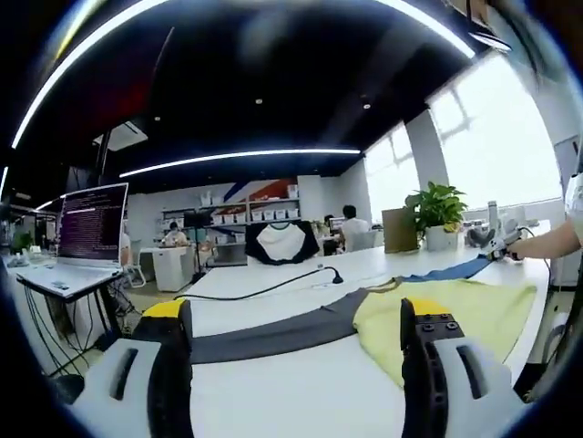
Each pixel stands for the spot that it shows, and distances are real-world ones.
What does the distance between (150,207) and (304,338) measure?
662.8 cm

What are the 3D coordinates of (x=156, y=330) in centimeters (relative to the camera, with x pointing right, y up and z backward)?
(-6.8, -5.5, -6.0)

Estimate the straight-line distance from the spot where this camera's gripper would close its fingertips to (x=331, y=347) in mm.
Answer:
210

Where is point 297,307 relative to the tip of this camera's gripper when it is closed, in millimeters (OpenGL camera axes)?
(1, -174, -315)

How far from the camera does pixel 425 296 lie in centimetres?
34.6

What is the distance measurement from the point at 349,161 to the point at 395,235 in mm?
4425

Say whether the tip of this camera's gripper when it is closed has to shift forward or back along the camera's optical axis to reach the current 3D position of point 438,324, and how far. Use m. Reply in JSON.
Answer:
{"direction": "back", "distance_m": 0.061}

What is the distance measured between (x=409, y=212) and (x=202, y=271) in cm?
412.9

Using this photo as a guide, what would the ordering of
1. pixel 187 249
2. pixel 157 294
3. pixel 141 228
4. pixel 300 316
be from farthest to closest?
pixel 141 228 → pixel 187 249 → pixel 157 294 → pixel 300 316

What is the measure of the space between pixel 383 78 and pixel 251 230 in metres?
2.47

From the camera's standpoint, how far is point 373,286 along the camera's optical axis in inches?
19.27

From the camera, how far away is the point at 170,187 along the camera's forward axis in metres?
5.07

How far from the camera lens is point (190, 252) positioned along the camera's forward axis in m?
3.61

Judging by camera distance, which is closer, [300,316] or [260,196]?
[300,316]

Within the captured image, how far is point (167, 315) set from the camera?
0.250 feet

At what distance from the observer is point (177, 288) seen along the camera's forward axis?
272.5 cm

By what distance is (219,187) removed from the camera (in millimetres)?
5338

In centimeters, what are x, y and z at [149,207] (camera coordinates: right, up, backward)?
(-481.0, 28.7, -484.1)

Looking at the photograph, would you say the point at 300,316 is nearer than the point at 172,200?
Yes

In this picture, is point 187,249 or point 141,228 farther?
point 141,228

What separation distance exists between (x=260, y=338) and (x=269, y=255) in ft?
2.87

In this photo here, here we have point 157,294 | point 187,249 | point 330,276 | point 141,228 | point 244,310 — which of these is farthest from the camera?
point 141,228

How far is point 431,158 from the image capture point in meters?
2.33

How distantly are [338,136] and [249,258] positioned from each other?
331.2 cm

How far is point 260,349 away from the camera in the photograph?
10.06 inches

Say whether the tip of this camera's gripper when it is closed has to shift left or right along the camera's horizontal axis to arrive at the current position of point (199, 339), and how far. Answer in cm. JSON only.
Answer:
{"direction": "left", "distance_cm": 18.1}

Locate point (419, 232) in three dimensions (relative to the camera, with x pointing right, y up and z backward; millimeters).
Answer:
(694, -90, -938)
